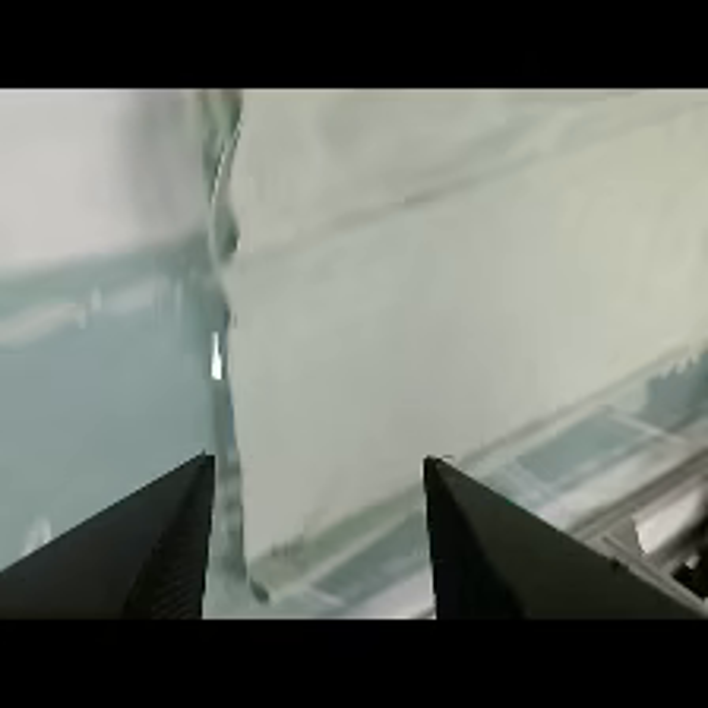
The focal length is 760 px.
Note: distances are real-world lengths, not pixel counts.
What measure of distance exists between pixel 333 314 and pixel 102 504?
0.119 m

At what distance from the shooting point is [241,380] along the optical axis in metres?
0.305

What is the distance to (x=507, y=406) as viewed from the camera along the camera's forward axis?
43.4 centimetres

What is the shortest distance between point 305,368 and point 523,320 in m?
0.139

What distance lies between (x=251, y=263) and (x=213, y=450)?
0.082 meters

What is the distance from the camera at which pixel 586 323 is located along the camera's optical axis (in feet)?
1.444

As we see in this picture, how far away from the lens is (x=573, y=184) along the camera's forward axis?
1.216 feet

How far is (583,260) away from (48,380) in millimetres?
282

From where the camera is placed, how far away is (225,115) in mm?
248

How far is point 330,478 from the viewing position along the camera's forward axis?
0.369m

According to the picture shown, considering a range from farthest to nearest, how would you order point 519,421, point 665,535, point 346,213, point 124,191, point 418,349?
point 665,535 → point 519,421 → point 418,349 → point 346,213 → point 124,191

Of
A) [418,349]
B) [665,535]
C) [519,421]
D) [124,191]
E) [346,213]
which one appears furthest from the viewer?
[665,535]

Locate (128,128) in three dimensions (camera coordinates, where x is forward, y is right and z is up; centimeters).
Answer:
(23.1, -6.1, 7.3)

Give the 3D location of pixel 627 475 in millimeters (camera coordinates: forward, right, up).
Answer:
(584, 229, -84)

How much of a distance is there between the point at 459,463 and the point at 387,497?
2.08 inches

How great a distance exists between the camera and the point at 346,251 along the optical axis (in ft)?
1.002

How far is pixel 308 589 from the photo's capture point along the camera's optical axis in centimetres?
40.7

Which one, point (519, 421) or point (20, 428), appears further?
point (519, 421)

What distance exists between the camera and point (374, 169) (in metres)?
0.294

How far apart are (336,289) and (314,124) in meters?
0.070

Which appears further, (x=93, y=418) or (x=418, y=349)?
(x=418, y=349)

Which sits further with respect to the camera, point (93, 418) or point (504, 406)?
point (504, 406)

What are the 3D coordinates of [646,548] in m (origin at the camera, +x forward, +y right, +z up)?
(0.702, 0.293, -0.169)
